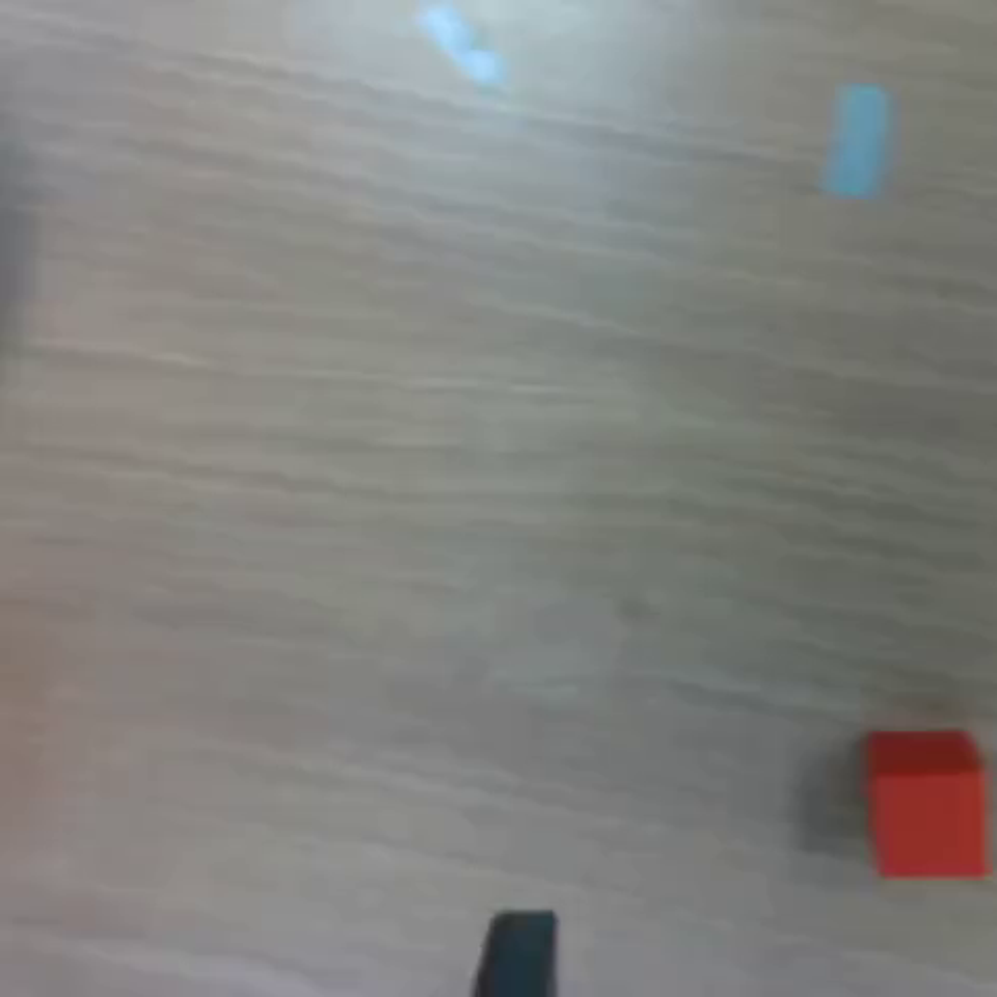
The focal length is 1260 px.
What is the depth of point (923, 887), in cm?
31.8
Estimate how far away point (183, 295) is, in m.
0.306
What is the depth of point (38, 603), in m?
0.322
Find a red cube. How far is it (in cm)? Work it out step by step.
Location: (925, 773)
Edge pixels: (923, 731), (930, 877)
Size in pixels = √((930 - 923)² + (877 - 731)²) = 146 px
True size ≈ 3.4 cm
Distance = focal length · true size / size in pixels = 1260 · 3.4 / 146 = 29.3 cm
